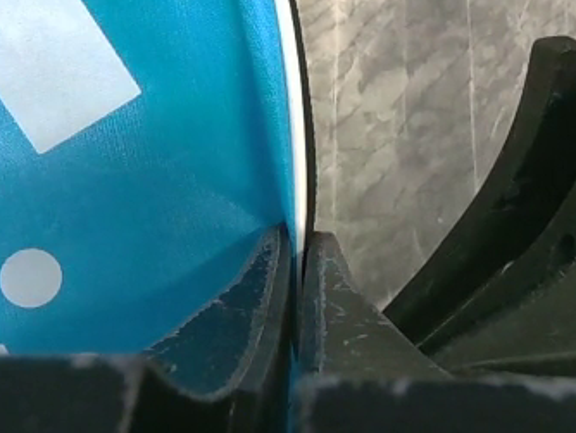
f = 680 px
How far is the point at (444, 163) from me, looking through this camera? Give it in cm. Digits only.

28.2

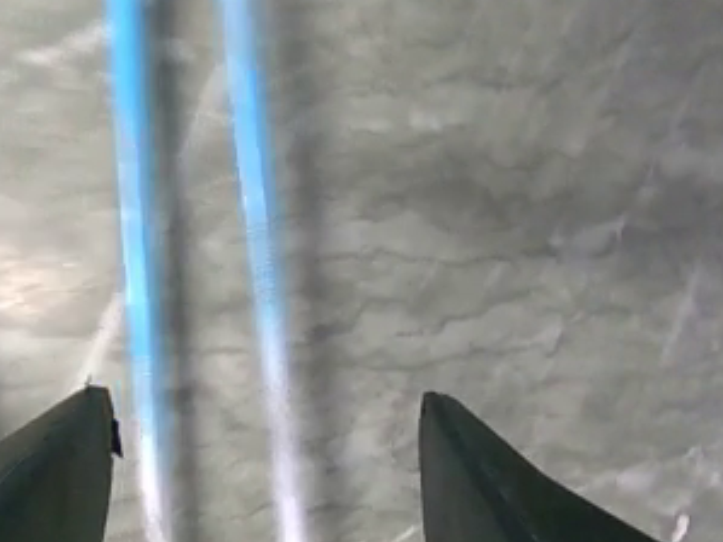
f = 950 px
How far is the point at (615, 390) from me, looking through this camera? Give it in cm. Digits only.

23.9

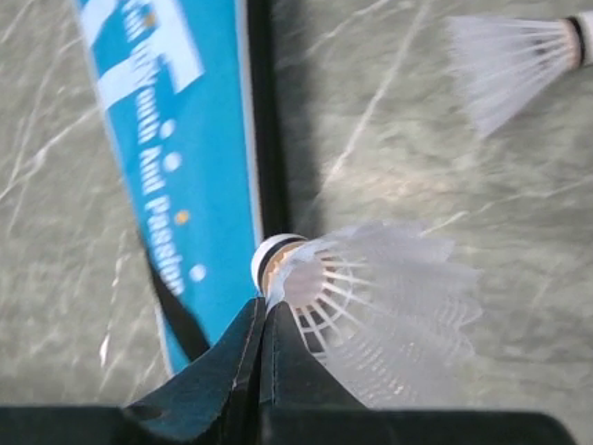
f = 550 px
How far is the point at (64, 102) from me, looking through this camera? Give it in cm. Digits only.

47.1

